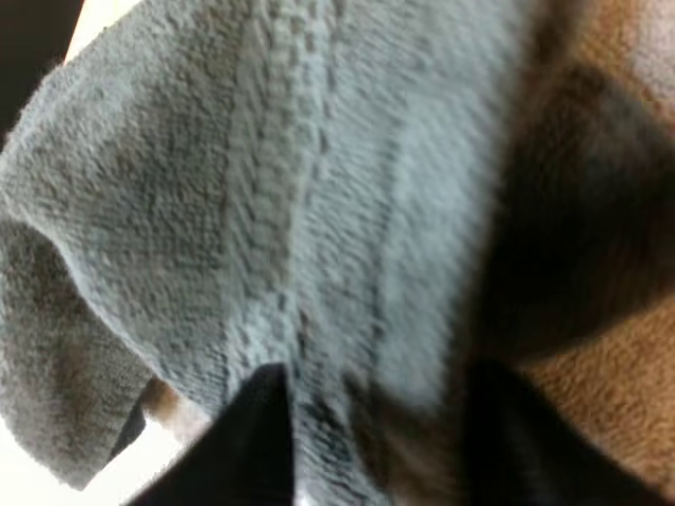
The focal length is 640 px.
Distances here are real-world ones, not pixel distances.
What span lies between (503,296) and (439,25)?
52 mm

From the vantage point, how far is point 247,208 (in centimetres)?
12.9

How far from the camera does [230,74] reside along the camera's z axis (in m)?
0.128

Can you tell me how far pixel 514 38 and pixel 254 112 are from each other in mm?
51

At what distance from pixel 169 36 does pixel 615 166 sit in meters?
0.091

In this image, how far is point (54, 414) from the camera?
19.1cm

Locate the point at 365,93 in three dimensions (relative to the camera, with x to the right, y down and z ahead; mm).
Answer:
(3, -29, 109)

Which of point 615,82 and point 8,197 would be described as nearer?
point 615,82

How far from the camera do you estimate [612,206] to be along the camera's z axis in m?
0.117

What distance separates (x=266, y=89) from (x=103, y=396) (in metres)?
0.118

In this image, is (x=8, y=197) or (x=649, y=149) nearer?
(x=649, y=149)

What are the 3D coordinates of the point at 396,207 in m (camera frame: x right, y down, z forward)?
(0.009, -0.009, 0.107)

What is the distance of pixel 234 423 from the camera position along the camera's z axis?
0.091m

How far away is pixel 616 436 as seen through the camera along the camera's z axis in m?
0.124

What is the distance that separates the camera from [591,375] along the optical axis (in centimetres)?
12.5

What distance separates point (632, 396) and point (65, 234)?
128 mm

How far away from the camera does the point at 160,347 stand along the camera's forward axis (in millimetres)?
147

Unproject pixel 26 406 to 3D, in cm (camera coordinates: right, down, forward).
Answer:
(-9.2, 4.2, 18.7)

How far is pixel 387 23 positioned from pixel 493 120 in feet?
0.079

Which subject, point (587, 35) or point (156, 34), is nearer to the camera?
point (587, 35)

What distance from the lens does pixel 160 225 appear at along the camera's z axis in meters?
0.140
